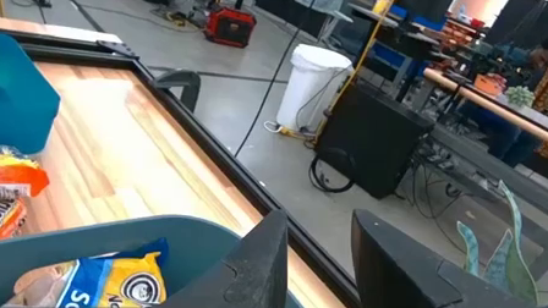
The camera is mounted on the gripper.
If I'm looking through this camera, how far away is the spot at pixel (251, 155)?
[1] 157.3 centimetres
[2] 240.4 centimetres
2
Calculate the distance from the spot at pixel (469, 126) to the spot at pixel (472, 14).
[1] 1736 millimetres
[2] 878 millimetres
1
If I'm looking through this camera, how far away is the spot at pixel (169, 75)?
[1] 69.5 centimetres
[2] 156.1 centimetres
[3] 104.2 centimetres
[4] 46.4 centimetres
1
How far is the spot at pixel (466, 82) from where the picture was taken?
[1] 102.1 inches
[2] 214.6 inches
1
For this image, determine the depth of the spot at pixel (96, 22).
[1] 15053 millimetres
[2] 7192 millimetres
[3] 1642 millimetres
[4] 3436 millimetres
4
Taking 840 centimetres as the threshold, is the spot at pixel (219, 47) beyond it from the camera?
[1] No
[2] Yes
1
